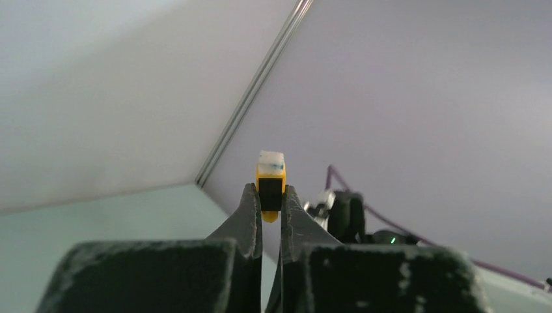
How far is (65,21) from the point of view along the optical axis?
0.409 metres

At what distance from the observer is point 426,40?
0.700 meters

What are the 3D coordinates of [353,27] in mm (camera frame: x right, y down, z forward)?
(209, -358, 770)

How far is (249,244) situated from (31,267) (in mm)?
581

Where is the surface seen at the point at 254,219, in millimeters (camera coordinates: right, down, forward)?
(-8, 21, 96)

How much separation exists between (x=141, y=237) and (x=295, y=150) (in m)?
0.472

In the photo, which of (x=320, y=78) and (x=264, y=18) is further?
(x=320, y=78)

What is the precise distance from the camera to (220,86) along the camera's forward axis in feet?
2.527

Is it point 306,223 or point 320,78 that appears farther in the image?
point 320,78

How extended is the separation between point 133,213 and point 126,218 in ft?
0.086

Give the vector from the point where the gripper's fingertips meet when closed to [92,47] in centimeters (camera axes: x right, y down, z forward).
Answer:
(-30.4, -19.9, 30.9)

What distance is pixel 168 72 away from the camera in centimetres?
60.8

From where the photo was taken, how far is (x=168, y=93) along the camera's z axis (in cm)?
64.4

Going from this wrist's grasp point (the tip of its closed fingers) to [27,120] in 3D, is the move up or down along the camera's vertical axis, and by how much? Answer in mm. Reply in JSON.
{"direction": "up", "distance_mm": 77}

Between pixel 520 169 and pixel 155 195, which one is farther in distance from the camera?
pixel 155 195

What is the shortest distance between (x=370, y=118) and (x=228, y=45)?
0.417 meters

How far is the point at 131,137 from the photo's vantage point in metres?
0.637

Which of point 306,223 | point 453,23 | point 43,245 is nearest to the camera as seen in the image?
point 306,223

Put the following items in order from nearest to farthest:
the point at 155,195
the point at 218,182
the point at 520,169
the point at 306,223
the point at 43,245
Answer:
1. the point at 306,223
2. the point at 43,245
3. the point at 520,169
4. the point at 155,195
5. the point at 218,182

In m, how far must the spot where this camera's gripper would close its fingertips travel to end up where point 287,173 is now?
0.720

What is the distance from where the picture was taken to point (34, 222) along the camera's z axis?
528 millimetres

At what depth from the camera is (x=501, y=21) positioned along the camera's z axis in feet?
2.091

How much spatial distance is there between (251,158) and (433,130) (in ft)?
1.739

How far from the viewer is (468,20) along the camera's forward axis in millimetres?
663

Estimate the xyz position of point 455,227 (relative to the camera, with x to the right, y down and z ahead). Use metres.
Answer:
(0.440, 0.175, 0.687)

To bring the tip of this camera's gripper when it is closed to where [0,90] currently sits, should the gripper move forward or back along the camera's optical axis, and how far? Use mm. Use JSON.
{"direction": "forward", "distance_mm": 251}

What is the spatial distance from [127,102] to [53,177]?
0.670ft
